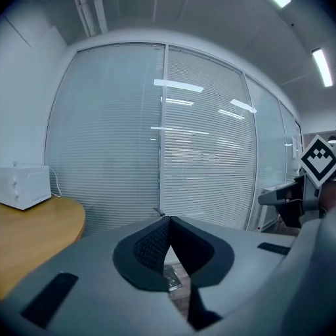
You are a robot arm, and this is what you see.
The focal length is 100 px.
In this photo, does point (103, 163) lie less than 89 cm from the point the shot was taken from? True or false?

True

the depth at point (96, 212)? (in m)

Approximately 0.576 m

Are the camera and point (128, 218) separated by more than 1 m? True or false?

False

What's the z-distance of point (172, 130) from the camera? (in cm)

Approximately 65.1 cm

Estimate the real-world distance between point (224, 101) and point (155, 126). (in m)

Approximately 0.666 m

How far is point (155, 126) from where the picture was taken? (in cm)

Approximately 63.3 cm

